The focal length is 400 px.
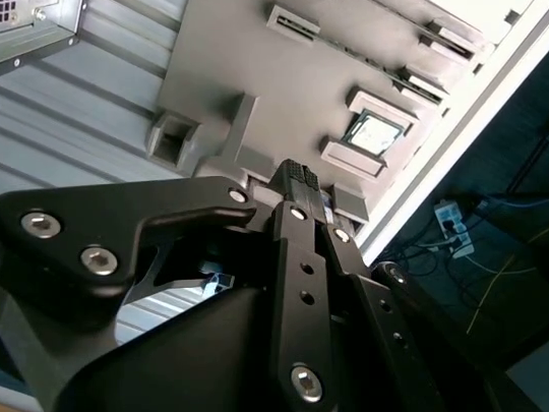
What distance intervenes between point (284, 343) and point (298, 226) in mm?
52

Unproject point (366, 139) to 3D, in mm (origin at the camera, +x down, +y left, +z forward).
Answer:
(-56, -77, 341)

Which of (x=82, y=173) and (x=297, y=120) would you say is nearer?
(x=297, y=120)

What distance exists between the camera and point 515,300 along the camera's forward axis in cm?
150.2

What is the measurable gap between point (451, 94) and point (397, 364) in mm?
300

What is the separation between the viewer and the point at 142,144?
368 mm

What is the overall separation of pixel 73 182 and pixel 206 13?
211 millimetres

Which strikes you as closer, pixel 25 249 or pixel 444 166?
pixel 25 249

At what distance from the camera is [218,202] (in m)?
0.106

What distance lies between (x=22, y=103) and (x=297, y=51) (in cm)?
24.5

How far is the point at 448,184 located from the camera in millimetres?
1269

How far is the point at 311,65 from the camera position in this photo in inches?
12.54

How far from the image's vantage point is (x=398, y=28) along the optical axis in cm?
30.2

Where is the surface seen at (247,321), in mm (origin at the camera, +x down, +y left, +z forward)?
(23, 5, 80)

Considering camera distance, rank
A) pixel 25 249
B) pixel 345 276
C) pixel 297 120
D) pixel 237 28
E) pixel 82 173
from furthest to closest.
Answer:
1. pixel 82 173
2. pixel 297 120
3. pixel 237 28
4. pixel 345 276
5. pixel 25 249

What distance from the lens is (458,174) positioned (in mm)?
1248

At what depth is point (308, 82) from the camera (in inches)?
12.80

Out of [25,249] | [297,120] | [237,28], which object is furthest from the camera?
[297,120]

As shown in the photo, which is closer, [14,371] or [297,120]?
[14,371]

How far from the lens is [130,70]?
1.094 feet

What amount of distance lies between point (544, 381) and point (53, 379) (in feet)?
6.562

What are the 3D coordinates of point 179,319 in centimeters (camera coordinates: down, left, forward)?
(2.1, 1.8, 7.4)

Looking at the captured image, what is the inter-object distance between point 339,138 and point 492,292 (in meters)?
1.412
